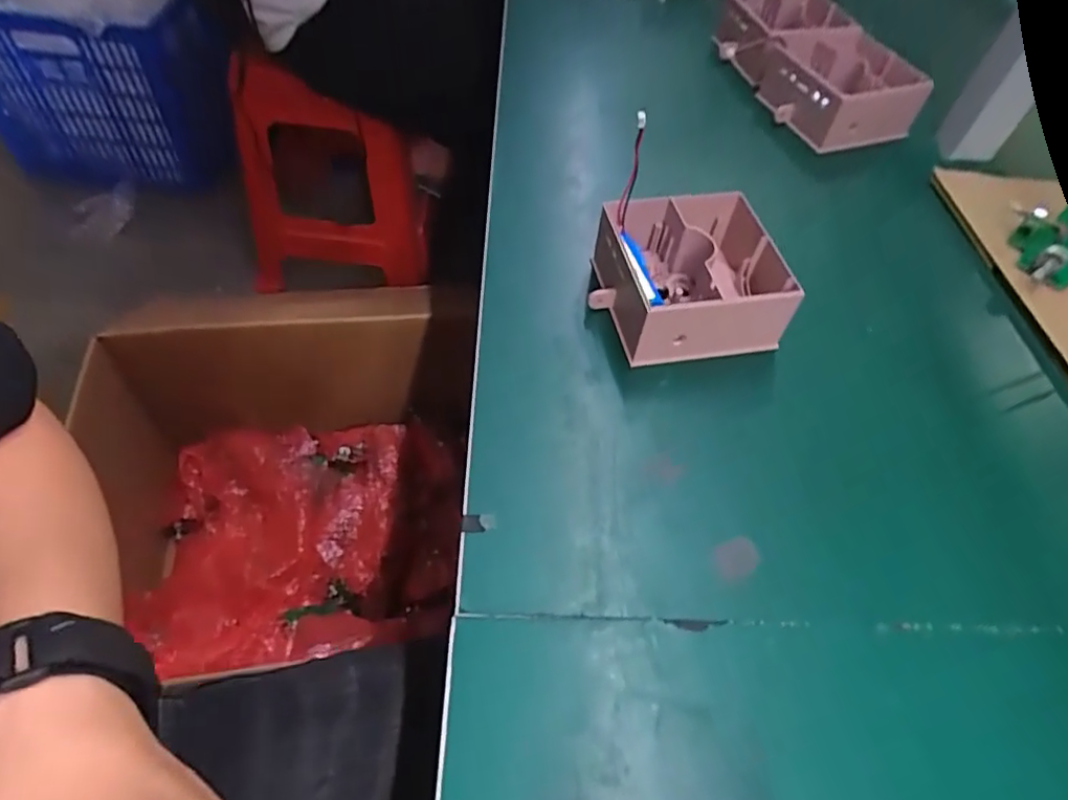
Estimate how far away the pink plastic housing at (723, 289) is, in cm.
41.2
